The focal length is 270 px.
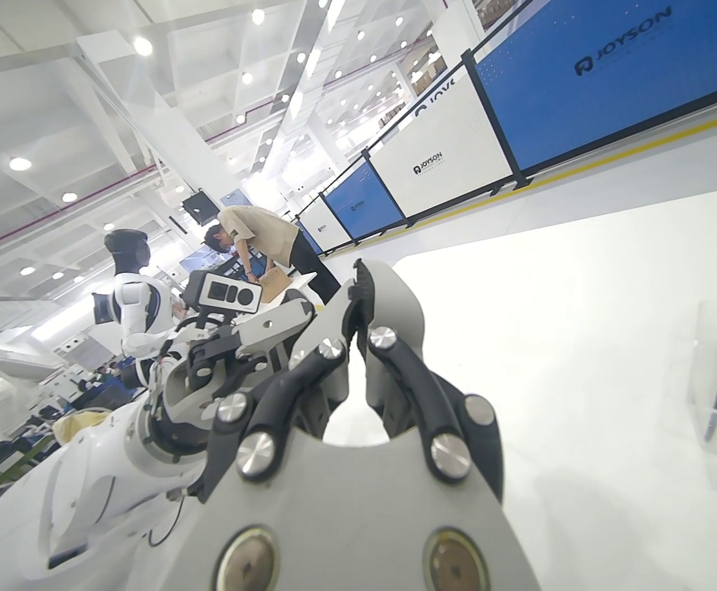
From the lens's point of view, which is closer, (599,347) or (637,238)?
(599,347)

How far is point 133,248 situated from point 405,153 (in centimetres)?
239.8

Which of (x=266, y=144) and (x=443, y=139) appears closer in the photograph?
(x=443, y=139)

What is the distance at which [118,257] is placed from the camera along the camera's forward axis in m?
1.319

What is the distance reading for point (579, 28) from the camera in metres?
1.445

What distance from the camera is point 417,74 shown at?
5618 mm

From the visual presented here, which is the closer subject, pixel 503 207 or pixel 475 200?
pixel 503 207

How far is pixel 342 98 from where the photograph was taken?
18.382ft

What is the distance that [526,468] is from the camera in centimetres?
20.1

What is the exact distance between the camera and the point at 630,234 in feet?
1.037

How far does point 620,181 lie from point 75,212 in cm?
722.6

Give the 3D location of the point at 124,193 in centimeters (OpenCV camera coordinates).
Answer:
(-451.7, -171.4, 467.0)

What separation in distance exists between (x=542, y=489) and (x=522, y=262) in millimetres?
315

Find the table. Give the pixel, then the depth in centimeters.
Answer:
(560, 306), 29.9 centimeters

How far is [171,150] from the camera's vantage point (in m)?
3.868

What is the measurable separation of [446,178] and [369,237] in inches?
65.10

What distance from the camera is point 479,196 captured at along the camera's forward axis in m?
2.533

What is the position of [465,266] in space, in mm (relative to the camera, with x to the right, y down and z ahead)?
(203, -34, 503)
